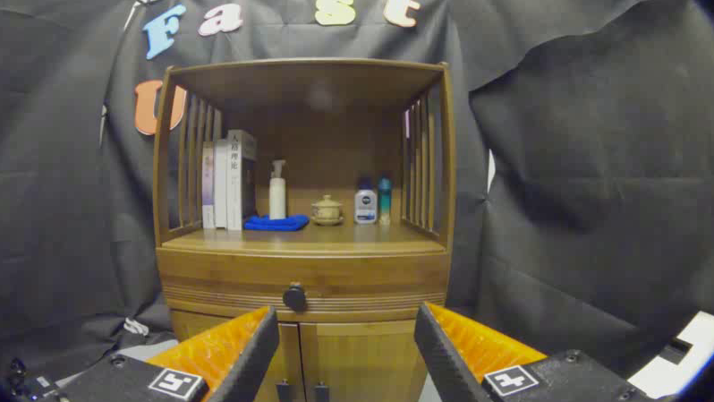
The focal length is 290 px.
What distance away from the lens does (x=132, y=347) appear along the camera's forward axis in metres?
0.945

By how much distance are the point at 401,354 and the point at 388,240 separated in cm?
27.4

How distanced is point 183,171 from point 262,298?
1.174 feet

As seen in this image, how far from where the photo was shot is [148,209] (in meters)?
1.042

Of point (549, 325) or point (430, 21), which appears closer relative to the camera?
point (549, 325)

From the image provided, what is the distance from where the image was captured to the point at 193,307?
449 mm

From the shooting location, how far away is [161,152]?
442 millimetres

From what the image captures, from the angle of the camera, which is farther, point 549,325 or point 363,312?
point 549,325

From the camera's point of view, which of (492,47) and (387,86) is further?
(492,47)

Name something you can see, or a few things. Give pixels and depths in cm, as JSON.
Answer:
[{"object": "white pump bottle", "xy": [277, 190], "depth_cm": 75.9}, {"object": "dark round knob", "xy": [294, 297], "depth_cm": 44.0}, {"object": "wooden cabinet", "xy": [303, 263], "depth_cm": 46.8}, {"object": "small lidded cup", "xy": [327, 209], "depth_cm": 74.2}]

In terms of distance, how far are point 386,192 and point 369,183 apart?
57 millimetres

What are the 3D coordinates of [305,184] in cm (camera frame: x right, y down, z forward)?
(-14.6, -5.2, 81.0)

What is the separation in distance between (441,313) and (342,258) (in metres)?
0.350

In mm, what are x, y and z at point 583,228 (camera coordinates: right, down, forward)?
(609, 88, 586)

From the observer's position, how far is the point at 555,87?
0.625 metres

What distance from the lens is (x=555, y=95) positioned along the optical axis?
63.2 centimetres

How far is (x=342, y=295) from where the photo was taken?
0.475 metres

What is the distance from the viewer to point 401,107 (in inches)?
30.02
